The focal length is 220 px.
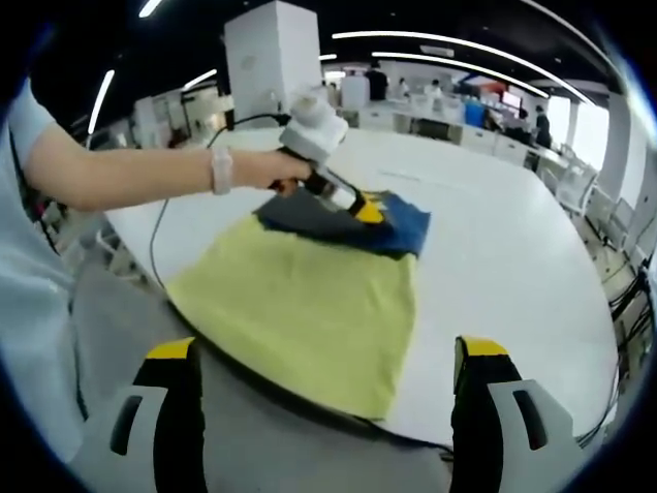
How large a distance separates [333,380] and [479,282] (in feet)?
0.849

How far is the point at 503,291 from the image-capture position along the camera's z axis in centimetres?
25.9

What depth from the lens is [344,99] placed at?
7.114 feet

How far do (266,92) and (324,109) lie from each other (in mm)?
2991

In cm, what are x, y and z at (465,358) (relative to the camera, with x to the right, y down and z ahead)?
(6.3, 5.1, 7.7)

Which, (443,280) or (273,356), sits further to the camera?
(443,280)

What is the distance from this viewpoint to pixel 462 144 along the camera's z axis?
1820 mm

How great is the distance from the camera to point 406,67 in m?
4.680

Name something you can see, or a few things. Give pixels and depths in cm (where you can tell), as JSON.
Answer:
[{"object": "table", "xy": [517, 268]}, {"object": "garment", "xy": [309, 298], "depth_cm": 28.5}]

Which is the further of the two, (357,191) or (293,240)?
(293,240)

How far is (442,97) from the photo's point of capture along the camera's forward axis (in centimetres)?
171.8

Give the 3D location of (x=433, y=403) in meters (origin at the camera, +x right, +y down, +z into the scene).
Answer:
(0.110, 0.164, 0.166)

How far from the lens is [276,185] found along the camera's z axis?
0.909ft

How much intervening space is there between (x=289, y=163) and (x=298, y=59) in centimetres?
320.4

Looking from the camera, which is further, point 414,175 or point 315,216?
point 414,175

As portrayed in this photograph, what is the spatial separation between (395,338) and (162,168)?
324 mm

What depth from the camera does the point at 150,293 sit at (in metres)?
0.292

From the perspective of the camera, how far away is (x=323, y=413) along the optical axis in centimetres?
17.3
